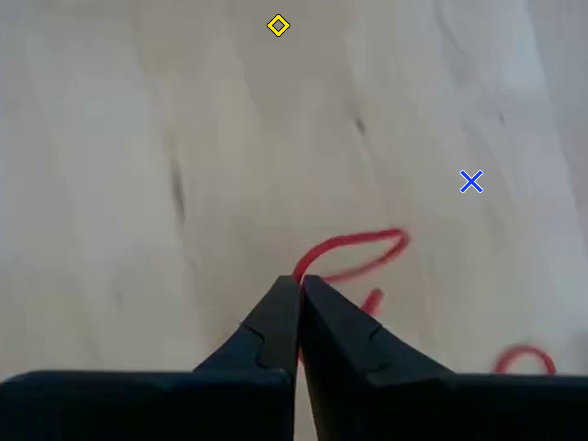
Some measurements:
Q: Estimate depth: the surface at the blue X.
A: approx. 0.196 metres
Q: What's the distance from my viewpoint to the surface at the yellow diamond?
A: approx. 0.182 metres
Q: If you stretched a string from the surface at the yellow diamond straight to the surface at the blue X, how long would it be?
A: approx. 0.117 metres
